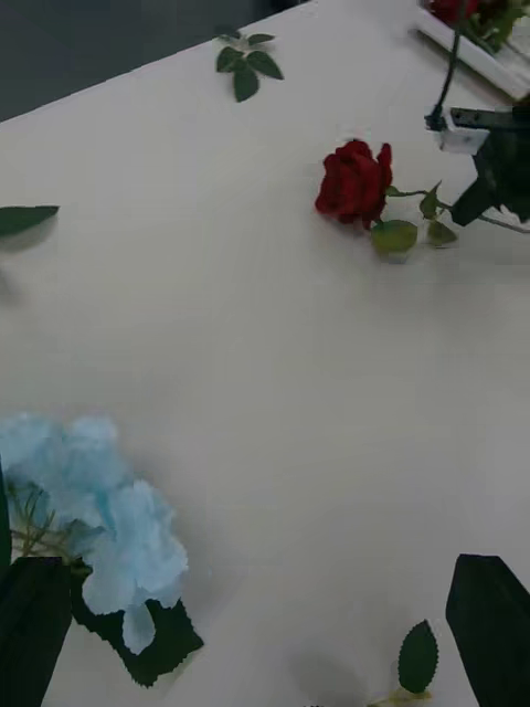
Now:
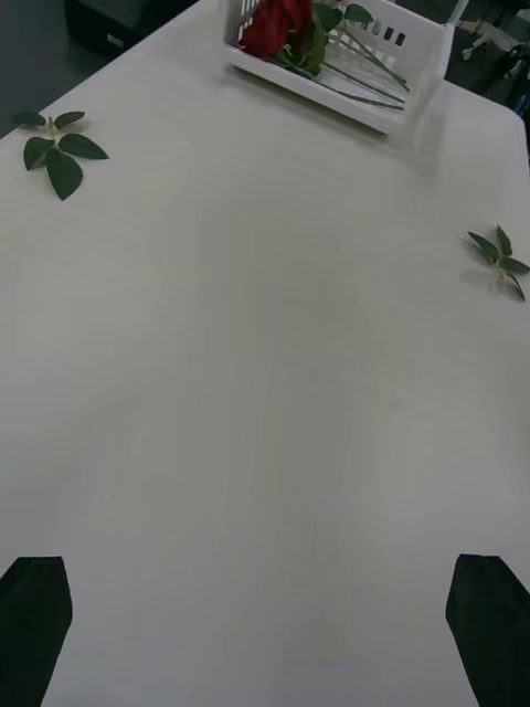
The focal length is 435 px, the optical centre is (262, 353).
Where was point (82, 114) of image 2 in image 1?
[272, 37]
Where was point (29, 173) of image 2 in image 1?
[217, 75]
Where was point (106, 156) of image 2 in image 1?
[281, 77]
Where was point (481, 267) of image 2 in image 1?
out of view
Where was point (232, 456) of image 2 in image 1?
[319, 336]
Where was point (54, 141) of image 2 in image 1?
[243, 54]
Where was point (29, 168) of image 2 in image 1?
[218, 70]
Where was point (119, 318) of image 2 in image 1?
[258, 204]
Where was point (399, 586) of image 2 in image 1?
[429, 487]
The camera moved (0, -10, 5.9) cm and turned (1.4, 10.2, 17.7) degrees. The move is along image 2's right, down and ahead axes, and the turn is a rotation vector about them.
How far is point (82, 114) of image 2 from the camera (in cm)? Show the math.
In image 1: (272, 37)
Lens distortion: too large to triangulate
Depth by eye ≈ 55.3 cm
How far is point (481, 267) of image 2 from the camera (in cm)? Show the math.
In image 1: out of view, so can't triangulate
Depth by eye ≈ 60.8 cm
